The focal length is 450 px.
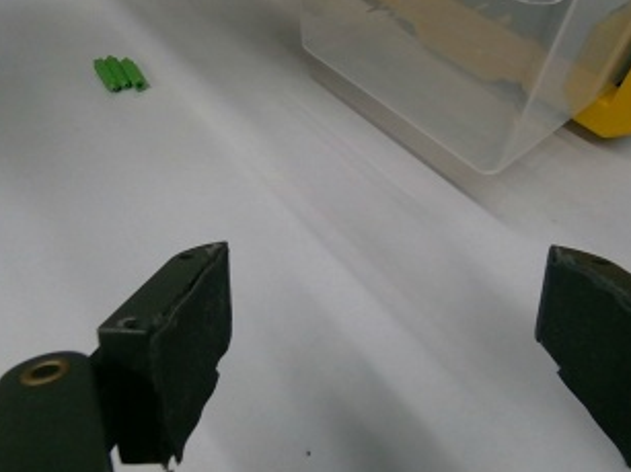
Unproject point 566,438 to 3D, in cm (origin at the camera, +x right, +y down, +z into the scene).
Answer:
(7.9, 6.4, 13.6)

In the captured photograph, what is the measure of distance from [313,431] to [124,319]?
9.2 cm

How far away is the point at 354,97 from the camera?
23.2 cm

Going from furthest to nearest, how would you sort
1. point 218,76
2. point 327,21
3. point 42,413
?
point 218,76, point 327,21, point 42,413

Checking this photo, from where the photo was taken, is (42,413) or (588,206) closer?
(42,413)

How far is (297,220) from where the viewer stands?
0.188 m

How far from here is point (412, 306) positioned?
0.163 meters

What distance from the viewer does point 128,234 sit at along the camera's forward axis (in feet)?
0.618

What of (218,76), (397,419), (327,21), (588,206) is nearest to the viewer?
(397,419)

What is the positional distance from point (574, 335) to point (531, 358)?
75 millimetres

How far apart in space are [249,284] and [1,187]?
0.421ft

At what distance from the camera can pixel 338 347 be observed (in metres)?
0.156

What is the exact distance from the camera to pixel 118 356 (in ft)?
0.216

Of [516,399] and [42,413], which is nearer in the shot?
[42,413]

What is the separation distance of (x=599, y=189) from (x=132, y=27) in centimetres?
27.7

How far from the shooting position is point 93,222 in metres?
0.193

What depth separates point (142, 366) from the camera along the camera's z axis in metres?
0.066

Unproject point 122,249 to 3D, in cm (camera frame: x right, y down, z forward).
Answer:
(-7.8, 0.5, 18.5)

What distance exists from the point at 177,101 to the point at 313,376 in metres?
0.162

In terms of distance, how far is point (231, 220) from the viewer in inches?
7.46

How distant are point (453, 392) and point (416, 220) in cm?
7.1

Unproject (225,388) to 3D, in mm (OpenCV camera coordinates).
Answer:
(-30, 51, 150)

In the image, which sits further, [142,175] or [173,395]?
[142,175]
